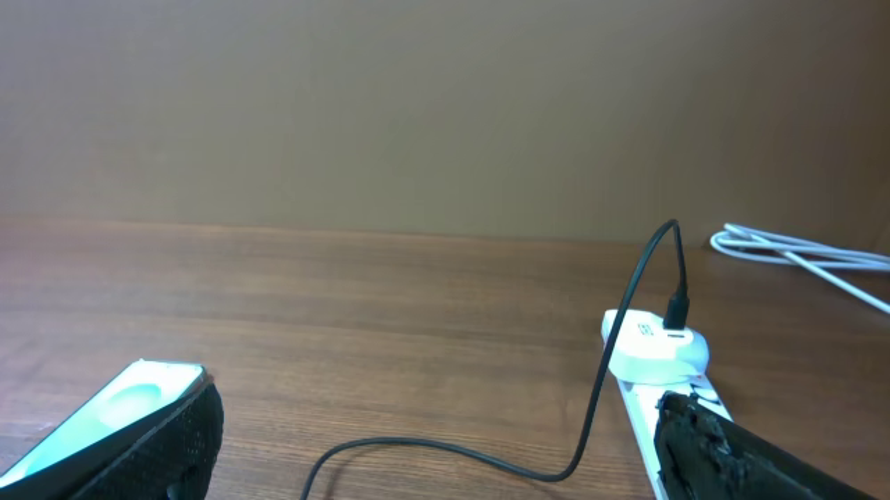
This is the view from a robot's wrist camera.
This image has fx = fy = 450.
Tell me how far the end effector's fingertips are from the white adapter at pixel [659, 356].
The gap is 0.280 m.
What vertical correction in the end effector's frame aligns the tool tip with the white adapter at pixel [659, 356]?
The gripper should go 0.133 m down.
